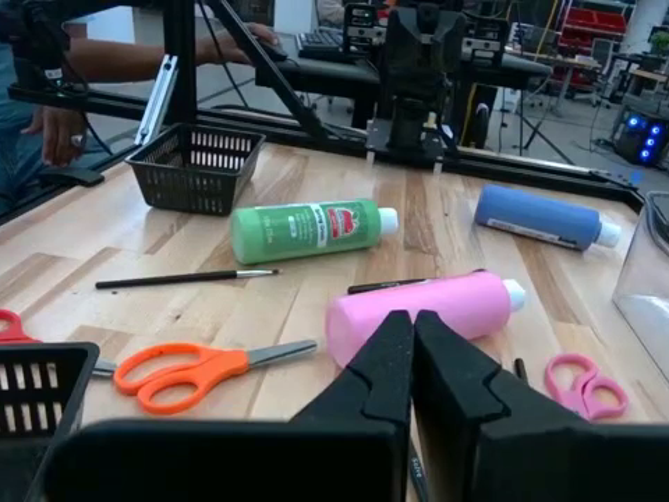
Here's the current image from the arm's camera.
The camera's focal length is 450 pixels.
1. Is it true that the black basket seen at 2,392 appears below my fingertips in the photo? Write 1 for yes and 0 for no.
1
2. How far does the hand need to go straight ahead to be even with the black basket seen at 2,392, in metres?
Roughly 0.086 metres
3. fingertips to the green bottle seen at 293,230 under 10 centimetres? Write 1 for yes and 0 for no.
0
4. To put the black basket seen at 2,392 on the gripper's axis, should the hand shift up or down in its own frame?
Down
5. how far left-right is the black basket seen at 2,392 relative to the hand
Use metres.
Left by 0.190 metres
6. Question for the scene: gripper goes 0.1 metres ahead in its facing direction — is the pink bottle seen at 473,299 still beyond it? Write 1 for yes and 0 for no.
1
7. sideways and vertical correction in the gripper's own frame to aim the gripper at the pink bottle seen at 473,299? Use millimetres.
Right by 67 millimetres, down by 93 millimetres
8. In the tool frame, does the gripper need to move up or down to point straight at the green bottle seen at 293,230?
Down
